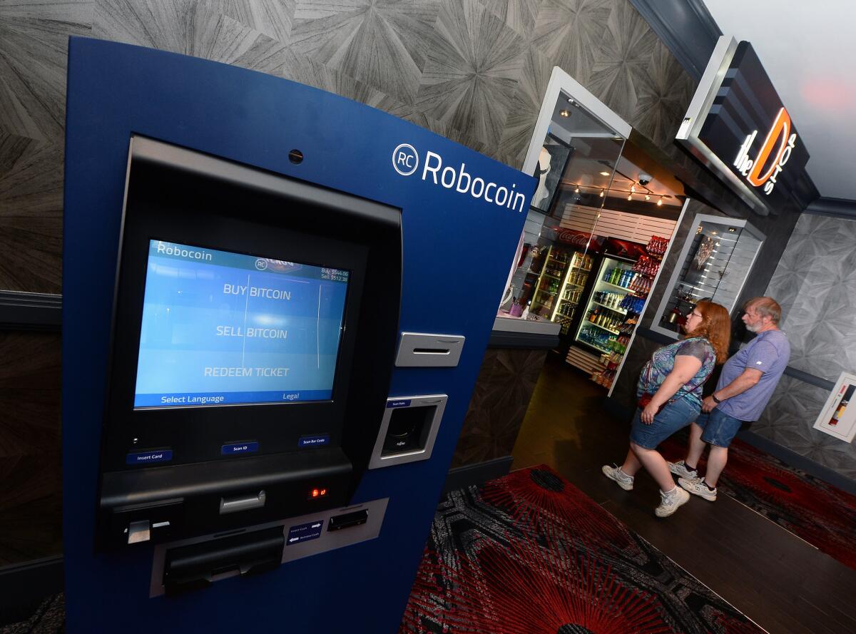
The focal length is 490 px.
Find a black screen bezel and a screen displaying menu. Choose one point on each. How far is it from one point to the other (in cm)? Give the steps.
Black screen bezel: pixel (227, 232), depth ≈ 83.1 cm
Screen displaying menu: pixel (236, 329), depth ≈ 86.5 cm
Offset in the image plane ≈ 16.4 cm
Depth offset = 86.5 - 83.1 = 3.4 cm
Total distance = √(offset in the image plane² + depth offset²) = √(16.4² + 3.4²) = 16.7 cm
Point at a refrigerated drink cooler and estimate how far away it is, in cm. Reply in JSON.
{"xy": [613, 308], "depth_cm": 480.9}
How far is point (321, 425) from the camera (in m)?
0.960
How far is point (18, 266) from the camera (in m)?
1.207
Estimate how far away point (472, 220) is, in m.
0.991
